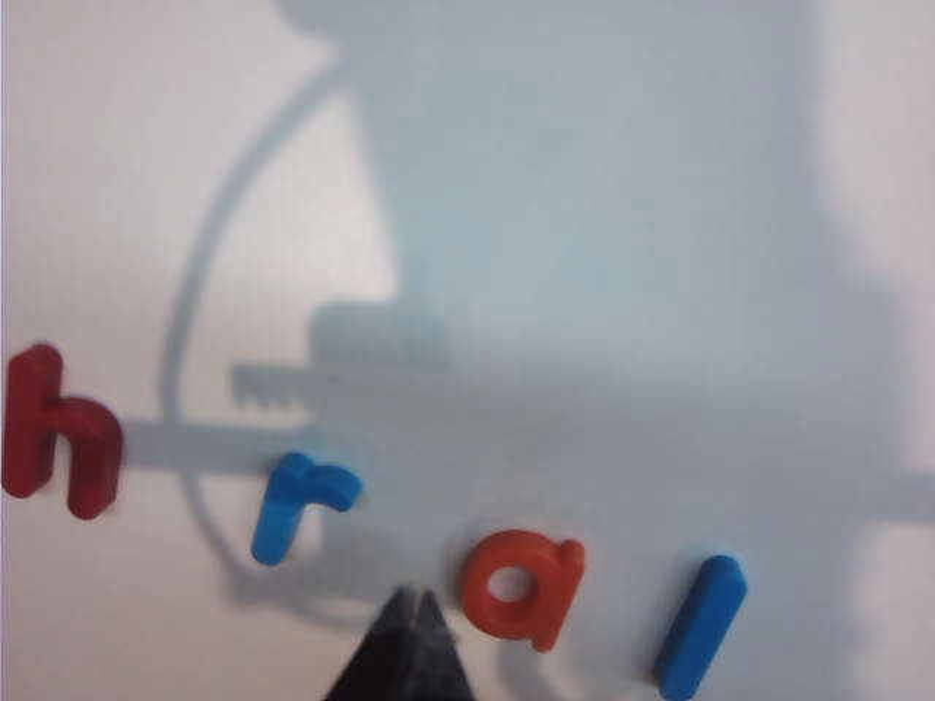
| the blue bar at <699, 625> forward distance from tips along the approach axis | 18 millimetres |
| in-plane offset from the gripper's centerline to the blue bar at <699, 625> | right 50 millimetres, down 27 millimetres |
